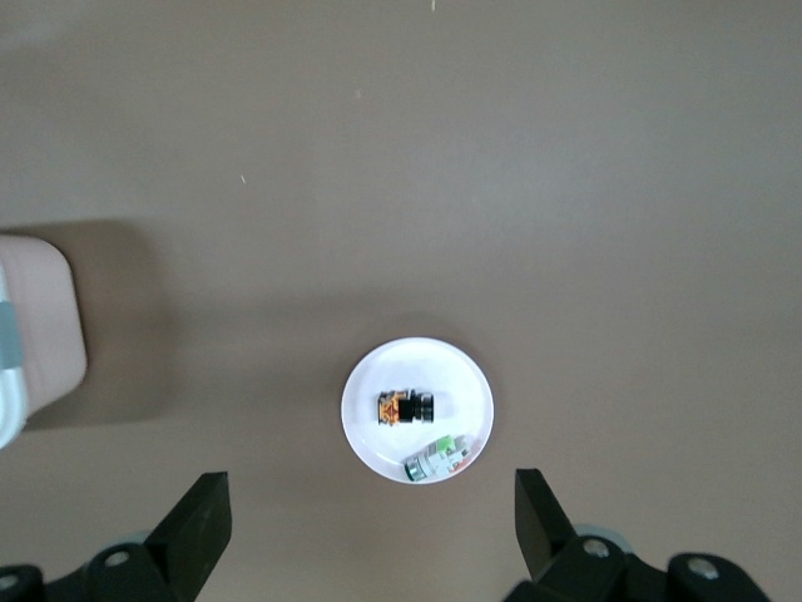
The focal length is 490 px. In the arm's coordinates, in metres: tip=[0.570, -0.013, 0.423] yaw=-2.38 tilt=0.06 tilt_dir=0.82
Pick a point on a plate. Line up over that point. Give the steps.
Plate: pixel (421, 364)
Where the gripper would land: (412, 309)
Offset right in the image ≈ 0.010 m
Offset up in the image ≈ -0.068 m
Image right, in the arm's axes = (cos(yaw), sin(yaw)) = (cos(-2.38), sin(-2.38)) = (-0.724, -0.690)
Image up, in the arm's axes = (-sin(yaw), cos(yaw)) = (0.690, -0.724)
Move = offset right · image right + offset up · image up = 0.010 · (-0.724, -0.690) + (-0.068) · (0.690, -0.724) = (-0.054, 0.042) m
Goal = tip + move = (0.570, -0.013) + (-0.054, 0.042) = (0.516, 0.029) m
Distance to move = √((-0.054)² + 0.042²) = 0.068 m
Lined up before moving (within 0.02 m)? 0.068 ≥ 0.02, so no
